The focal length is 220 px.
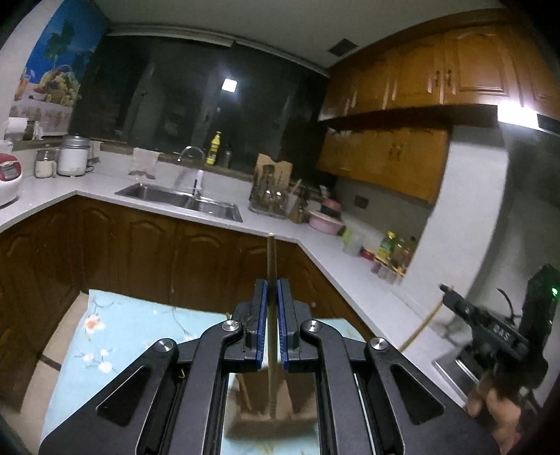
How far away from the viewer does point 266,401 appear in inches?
9.47

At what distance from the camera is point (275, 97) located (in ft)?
5.453

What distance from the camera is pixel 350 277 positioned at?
0.955 metres

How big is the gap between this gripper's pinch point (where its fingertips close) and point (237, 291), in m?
1.294

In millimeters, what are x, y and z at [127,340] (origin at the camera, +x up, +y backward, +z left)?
(-239, -345, 306)

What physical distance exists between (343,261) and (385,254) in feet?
0.997

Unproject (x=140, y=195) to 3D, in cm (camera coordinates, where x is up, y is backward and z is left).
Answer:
(22.4, -121.7, 84.4)

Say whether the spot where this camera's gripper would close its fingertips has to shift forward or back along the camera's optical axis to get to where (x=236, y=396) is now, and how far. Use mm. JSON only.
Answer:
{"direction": "forward", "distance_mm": 91}

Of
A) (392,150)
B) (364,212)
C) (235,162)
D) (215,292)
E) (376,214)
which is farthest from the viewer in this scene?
(235,162)

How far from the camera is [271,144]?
1768 millimetres

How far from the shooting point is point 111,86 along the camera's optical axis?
4.030ft

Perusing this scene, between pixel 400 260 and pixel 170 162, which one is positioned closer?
pixel 400 260

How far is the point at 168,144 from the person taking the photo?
5.129ft

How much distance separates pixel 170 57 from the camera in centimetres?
130.7

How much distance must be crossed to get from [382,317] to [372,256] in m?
0.717

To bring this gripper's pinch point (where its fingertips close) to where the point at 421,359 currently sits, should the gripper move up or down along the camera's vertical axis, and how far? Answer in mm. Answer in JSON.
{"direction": "down", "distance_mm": 365}

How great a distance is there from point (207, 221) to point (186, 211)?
138 mm

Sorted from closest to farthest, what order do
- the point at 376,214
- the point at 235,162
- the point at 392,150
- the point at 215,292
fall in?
the point at 392,150 → the point at 215,292 → the point at 376,214 → the point at 235,162

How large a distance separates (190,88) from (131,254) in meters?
1.416

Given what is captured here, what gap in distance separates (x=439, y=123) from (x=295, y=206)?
1.225 m

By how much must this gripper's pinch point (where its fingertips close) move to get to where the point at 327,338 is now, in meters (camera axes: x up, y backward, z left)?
(-0.005, 0.061, -0.022)

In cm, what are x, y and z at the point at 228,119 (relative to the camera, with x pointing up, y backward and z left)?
(93.2, -163.0, 34.4)

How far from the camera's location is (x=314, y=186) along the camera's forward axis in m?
1.960

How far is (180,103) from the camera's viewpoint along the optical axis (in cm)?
149.0

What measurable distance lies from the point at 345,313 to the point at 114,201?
128.1cm

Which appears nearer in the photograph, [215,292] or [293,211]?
[215,292]

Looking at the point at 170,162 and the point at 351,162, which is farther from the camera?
the point at 170,162
